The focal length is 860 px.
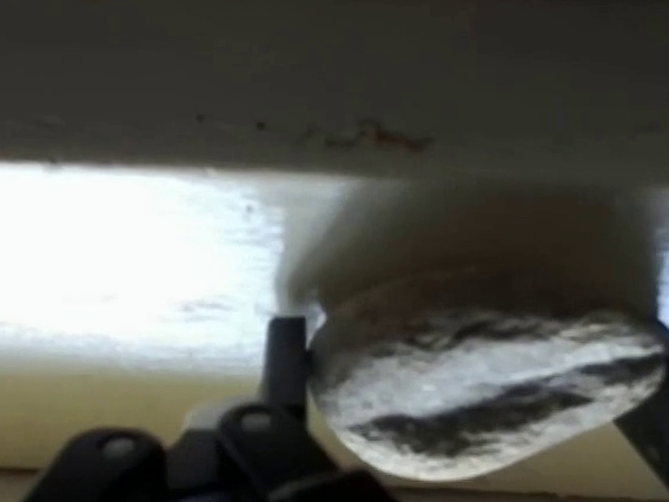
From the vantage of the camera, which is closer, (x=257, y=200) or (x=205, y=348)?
(x=257, y=200)

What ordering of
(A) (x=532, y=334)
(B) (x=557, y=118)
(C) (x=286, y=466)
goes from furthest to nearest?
(B) (x=557, y=118) > (A) (x=532, y=334) > (C) (x=286, y=466)

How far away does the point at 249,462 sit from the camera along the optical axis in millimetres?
112

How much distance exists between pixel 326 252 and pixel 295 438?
4.9 cm

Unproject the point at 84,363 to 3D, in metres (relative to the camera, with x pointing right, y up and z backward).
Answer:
(-0.053, -0.024, -0.180)

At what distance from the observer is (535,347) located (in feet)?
0.47

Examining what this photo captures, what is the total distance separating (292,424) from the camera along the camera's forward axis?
12.1cm

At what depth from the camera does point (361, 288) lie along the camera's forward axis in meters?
0.16

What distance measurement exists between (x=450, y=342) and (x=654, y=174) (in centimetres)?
4.7

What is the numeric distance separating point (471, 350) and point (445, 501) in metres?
0.07

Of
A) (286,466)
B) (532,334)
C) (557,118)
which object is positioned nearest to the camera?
(286,466)

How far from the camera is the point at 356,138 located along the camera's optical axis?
0.16m

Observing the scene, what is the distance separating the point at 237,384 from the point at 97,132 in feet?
0.20

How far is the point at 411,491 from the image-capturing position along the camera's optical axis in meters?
0.20

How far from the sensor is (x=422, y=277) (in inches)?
6.09

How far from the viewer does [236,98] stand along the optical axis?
169mm

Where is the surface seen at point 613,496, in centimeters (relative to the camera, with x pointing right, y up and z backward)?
(6.4, -5.6, -19.9)

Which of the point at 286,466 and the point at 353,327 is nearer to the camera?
the point at 286,466

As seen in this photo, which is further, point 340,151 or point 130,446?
point 340,151

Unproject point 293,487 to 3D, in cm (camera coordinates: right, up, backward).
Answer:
(-0.5, -2.7, -9.9)

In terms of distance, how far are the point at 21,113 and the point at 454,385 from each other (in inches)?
3.79

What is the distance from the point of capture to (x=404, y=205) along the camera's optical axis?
0.503ft

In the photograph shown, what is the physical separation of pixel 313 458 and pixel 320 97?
82 mm
